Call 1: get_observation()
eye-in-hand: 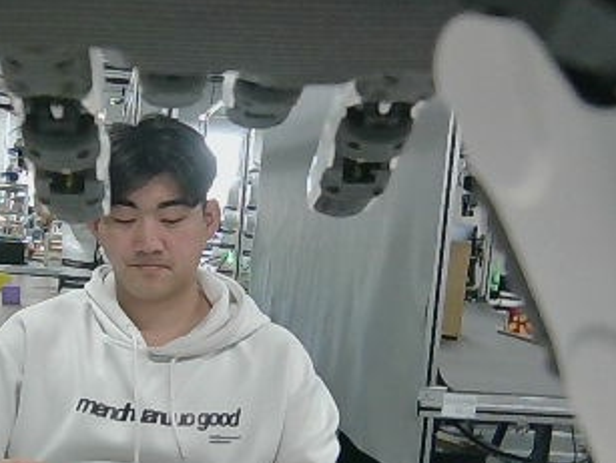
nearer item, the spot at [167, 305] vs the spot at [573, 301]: The spot at [573, 301]
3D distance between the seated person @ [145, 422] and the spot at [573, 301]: 124.7 centimetres
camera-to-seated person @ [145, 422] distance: 127.6 centimetres
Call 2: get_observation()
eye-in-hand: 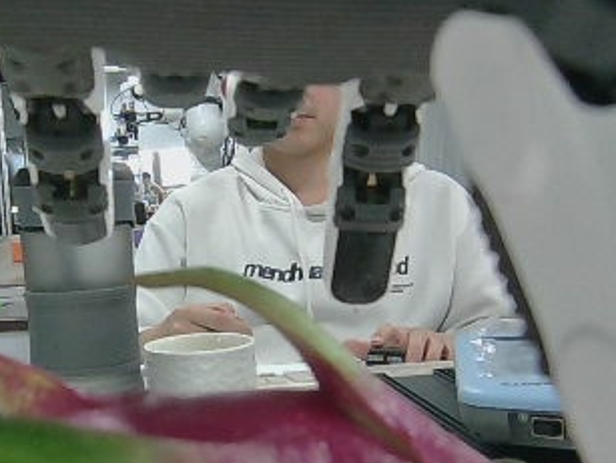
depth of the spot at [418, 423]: 15.6 centimetres
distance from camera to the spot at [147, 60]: 10.0 centimetres
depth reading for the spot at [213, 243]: 131.9 centimetres
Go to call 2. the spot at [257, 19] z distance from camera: 9.5 centimetres
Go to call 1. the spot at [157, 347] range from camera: 132.3 centimetres
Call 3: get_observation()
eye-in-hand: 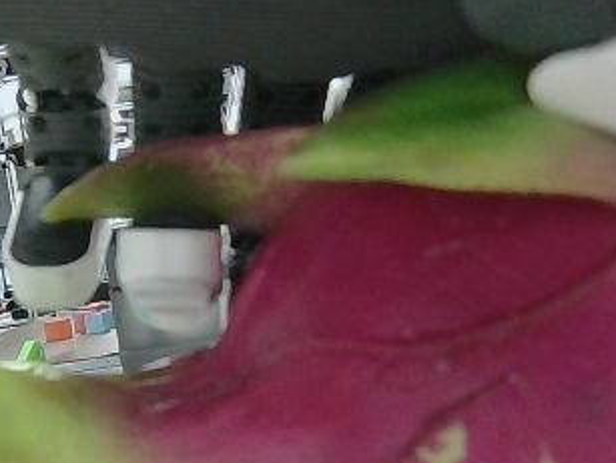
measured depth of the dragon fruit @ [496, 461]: 10.1 centimetres
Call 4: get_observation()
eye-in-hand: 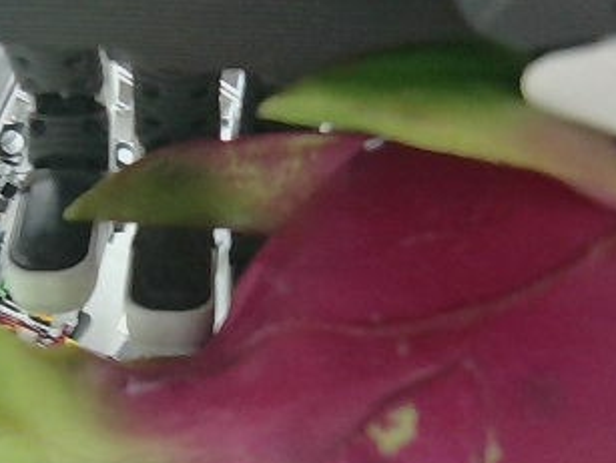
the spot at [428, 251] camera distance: 10.4 centimetres
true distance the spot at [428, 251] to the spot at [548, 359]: 1.7 centimetres
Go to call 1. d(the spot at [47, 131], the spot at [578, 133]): 11.6 centimetres
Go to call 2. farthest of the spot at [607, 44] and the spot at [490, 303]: The spot at [490, 303]
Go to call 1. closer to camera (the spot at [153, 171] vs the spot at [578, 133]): The spot at [578, 133]
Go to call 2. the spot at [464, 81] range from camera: 8.4 centimetres
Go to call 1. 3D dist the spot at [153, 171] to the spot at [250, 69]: 109.9 centimetres
